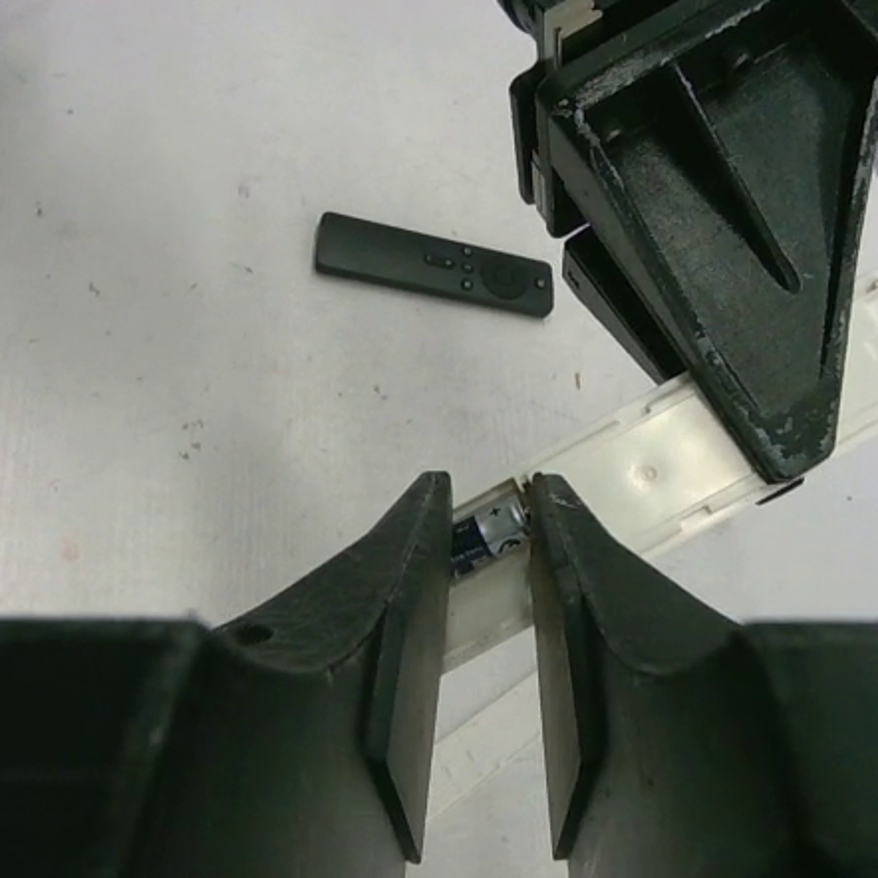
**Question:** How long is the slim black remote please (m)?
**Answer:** 0.147 m

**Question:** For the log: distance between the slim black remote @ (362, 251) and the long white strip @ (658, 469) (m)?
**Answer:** 0.342 m

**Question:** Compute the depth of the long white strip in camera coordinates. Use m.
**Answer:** 0.149 m

